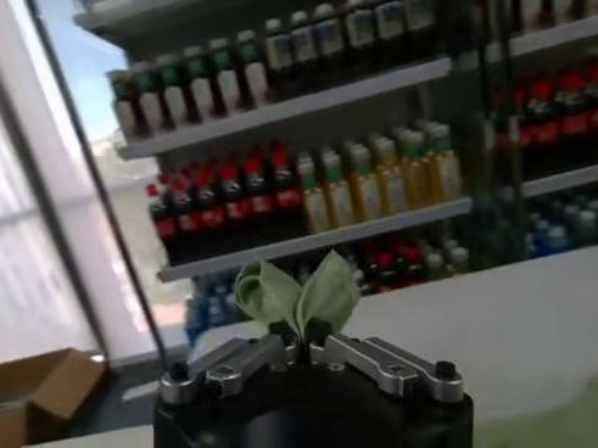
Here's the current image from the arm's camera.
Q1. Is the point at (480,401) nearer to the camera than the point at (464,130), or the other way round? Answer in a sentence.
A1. Of the two, the point at (464,130) and the point at (480,401), the one nearest the camera is the point at (480,401).

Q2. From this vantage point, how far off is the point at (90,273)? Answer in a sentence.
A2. From the lens, the point at (90,273) is about 1.83 m away.

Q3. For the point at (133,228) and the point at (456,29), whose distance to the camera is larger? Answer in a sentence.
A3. For the point at (133,228) versus the point at (456,29), the deeper object is the point at (133,228).

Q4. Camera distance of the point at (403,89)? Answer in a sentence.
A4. Relative to the camera, the point at (403,89) sits at a depth of 1.35 m.

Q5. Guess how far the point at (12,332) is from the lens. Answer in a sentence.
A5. In camera coordinates, the point at (12,332) has a depth of 1.91 m.

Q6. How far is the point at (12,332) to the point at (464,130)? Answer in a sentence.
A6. The distance separating the point at (12,332) and the point at (464,130) is roughly 2.19 m.

